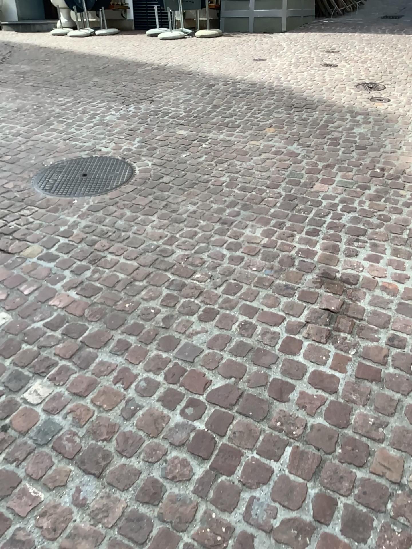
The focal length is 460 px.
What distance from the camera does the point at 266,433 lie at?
1.53m

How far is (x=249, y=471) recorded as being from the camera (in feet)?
4.68

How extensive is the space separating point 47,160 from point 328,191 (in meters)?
2.12

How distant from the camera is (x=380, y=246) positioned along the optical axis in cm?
240

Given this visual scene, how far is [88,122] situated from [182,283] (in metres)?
2.70

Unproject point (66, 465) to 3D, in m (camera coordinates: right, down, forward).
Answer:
(-0.44, 0.63, 1.47)

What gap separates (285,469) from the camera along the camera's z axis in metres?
1.43

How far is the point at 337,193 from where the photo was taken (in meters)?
2.93

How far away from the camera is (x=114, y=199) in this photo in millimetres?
2959

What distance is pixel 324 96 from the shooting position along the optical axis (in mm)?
4645

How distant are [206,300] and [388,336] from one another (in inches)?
31.0

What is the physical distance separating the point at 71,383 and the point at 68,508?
0.47 metres

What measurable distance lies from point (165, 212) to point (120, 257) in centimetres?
52

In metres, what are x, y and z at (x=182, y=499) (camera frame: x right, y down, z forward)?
(-0.07, 0.68, 1.36)

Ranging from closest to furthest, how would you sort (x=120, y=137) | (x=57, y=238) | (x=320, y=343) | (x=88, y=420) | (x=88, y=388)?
(x=88, y=420)
(x=88, y=388)
(x=320, y=343)
(x=57, y=238)
(x=120, y=137)

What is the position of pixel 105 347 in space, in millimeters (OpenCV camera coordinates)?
(-410, 324, 1888)

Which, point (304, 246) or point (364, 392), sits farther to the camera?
point (304, 246)

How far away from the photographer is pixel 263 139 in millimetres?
3721

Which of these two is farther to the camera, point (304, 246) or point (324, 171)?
point (324, 171)

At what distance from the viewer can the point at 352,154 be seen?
3426mm

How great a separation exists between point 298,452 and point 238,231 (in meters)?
1.37

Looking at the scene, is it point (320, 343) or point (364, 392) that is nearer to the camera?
point (364, 392)

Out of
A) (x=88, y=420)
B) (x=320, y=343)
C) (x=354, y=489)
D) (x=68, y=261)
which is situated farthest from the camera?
(x=68, y=261)
